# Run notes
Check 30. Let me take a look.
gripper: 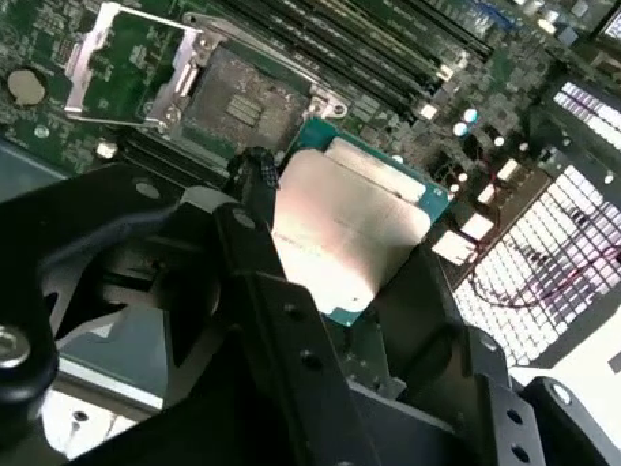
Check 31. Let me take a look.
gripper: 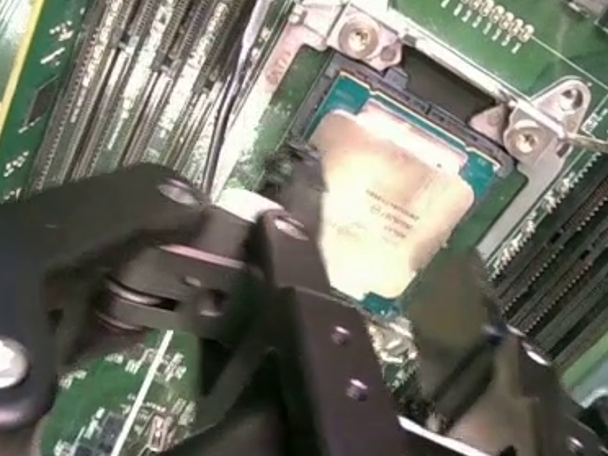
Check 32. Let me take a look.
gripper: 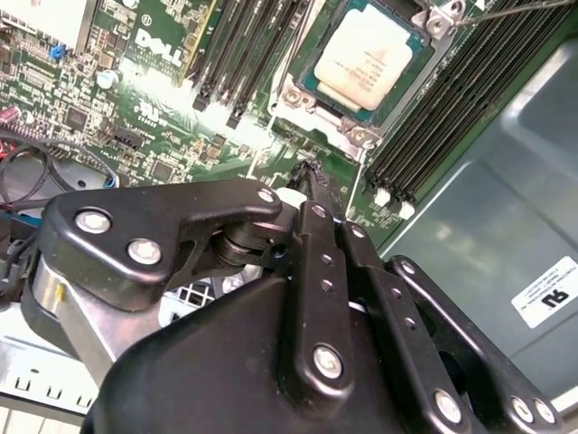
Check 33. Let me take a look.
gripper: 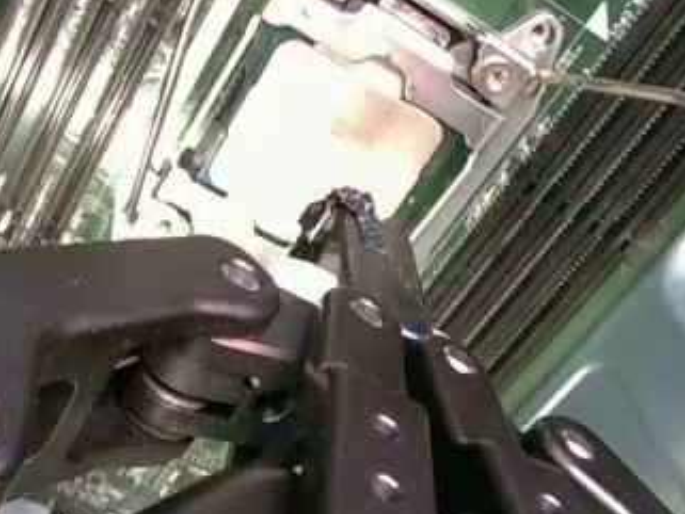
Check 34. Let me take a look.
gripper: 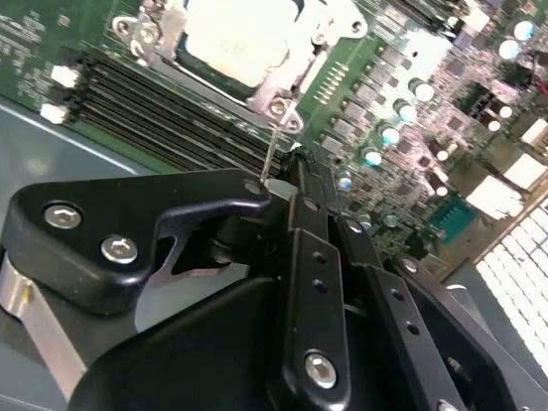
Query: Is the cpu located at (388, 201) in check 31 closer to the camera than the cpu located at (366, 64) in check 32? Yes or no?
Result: Yes.
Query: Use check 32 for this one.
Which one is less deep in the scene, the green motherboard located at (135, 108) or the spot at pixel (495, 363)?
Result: The spot at pixel (495, 363).
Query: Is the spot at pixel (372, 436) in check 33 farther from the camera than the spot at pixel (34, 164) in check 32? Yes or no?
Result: No.
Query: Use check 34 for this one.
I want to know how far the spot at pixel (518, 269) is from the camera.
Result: 18.4 centimetres.
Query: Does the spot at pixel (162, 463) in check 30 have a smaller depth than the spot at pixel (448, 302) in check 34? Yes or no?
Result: Yes.
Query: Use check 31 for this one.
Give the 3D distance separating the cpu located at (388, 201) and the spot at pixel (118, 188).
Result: 7.5 centimetres.
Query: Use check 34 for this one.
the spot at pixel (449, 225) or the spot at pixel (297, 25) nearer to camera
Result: The spot at pixel (297, 25).
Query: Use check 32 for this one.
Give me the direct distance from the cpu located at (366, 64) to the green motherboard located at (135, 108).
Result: 13.8 centimetres.
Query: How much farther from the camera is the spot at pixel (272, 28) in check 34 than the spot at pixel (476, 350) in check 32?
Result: 8.0 centimetres.
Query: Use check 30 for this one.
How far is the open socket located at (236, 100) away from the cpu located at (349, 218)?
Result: 18.3 centimetres.
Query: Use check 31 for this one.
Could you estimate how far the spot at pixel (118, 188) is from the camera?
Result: 10.5 centimetres.
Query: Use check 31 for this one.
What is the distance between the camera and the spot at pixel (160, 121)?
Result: 16.0 centimetres.
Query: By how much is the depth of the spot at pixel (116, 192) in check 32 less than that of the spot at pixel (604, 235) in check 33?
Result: 13.6 centimetres.
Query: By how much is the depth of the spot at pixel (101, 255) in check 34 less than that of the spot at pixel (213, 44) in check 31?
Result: 7.9 centimetres.
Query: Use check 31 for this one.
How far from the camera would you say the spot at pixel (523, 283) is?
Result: 17.7 centimetres.
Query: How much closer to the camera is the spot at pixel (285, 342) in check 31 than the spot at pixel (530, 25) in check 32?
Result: 10.3 centimetres.
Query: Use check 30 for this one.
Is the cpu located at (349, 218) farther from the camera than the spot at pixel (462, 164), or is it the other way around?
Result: The spot at pixel (462, 164).
